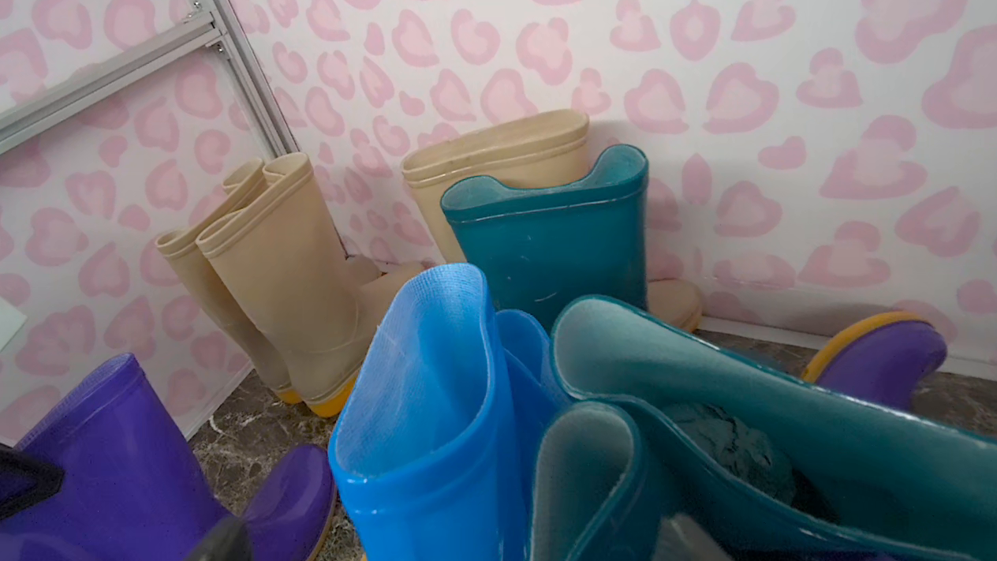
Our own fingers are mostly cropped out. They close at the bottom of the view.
[INFO] the bright blue boot at (416,465) fingertip range: 69 millimetres
[INFO] the dark teal boot at (598,508) along-axis offset from fingertips: 64 millimetres
[INFO] the dark teal boot at (598,508) horizontal side vs hand: Right
